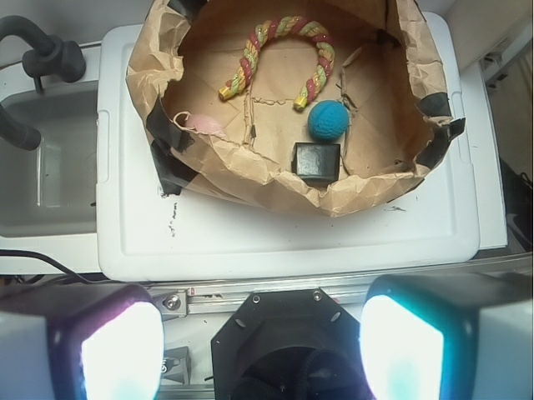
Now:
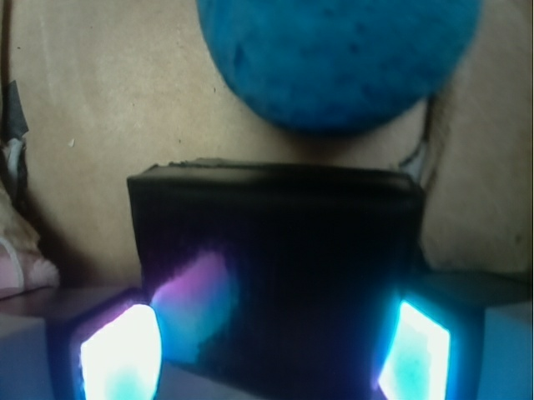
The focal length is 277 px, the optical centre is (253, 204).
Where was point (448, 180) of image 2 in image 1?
[350, 153]
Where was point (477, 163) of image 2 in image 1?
[356, 150]
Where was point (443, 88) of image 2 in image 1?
[348, 136]
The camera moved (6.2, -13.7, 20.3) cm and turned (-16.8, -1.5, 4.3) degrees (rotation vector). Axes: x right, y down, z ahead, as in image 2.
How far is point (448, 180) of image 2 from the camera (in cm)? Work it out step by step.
In image 1: (350, 153)
Lens distortion: too large to triangulate
Depth by eye ≈ 5.5 cm
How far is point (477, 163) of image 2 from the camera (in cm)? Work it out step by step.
In image 1: (356, 150)
Lens distortion: too large to triangulate
Depth by eye ≈ 5.4 cm
